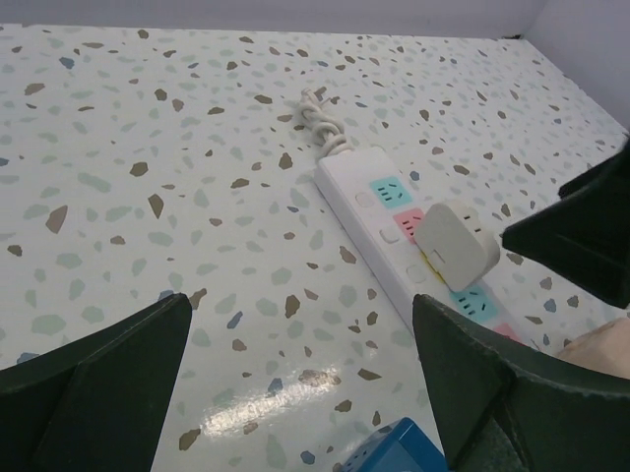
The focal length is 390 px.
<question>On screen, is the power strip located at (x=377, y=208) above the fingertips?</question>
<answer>yes</answer>
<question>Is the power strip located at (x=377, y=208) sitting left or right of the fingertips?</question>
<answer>right</answer>
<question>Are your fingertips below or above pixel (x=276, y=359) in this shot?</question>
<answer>above</answer>
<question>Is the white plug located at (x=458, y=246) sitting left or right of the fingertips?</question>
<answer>right</answer>
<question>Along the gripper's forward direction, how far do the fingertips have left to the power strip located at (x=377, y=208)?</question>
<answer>6.8 inches</answer>
